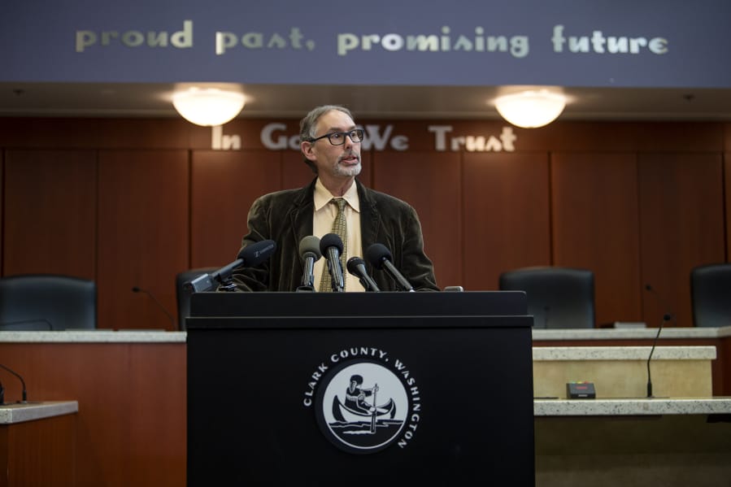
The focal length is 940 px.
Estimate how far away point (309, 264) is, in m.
2.086
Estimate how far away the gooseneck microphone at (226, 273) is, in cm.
200.4
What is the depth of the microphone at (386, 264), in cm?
212.1
